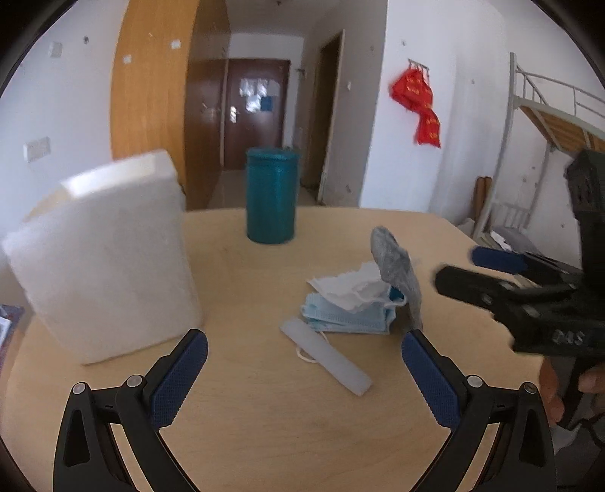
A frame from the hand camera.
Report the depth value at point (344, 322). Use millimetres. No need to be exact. Roughly 237 millimetres
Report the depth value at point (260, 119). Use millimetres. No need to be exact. Roughly 3269 millimetres
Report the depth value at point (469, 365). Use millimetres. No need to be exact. Roughly 199 millimetres
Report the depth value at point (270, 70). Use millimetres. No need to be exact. Roughly 2774 millimetres
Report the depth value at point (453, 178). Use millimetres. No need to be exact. Roughly 1727 millimetres
